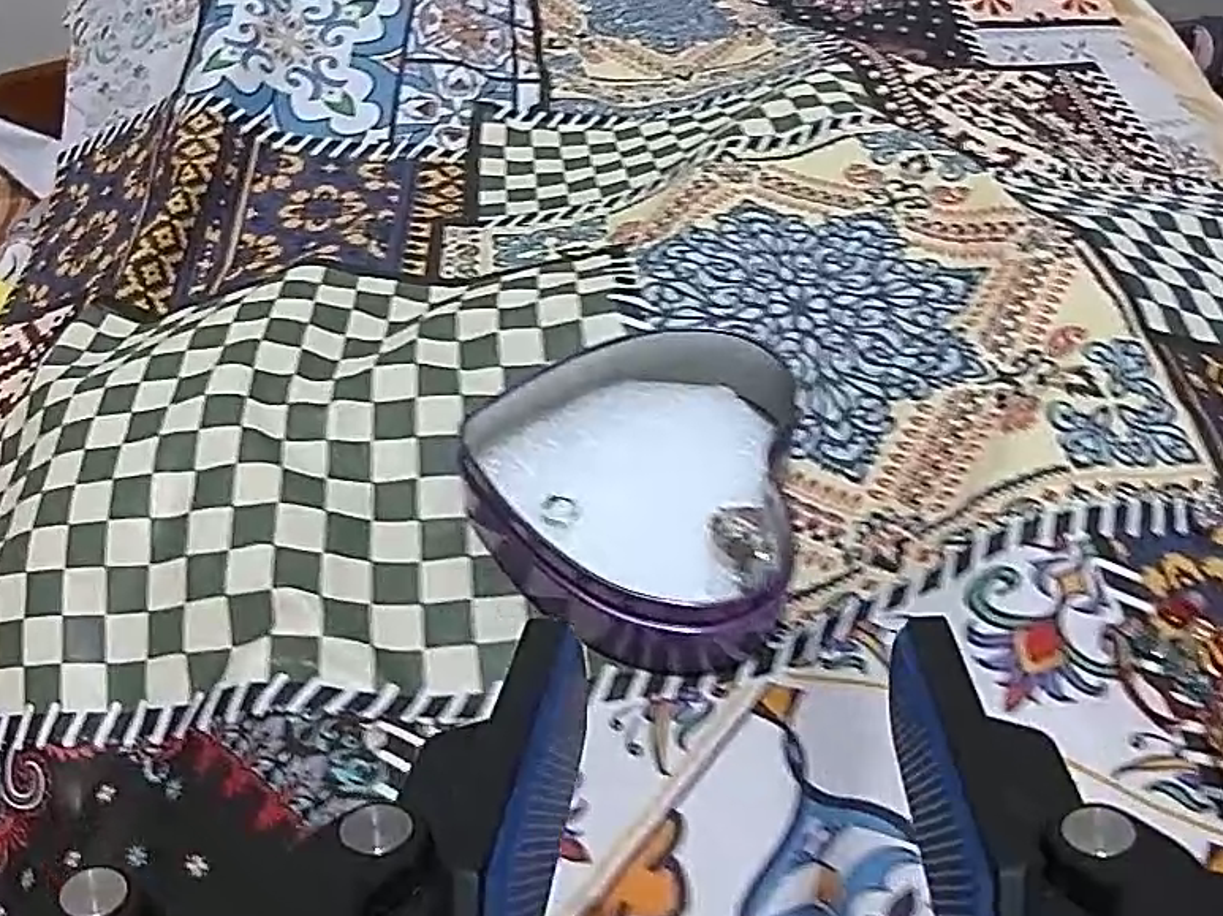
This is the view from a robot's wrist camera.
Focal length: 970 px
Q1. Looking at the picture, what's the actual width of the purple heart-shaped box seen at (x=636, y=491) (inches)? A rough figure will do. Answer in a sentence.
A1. It measures about 3 inches.

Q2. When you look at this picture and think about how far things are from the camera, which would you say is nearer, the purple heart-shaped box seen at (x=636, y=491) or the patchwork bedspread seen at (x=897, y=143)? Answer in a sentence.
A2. Pretty sure it's the purple heart-shaped box.

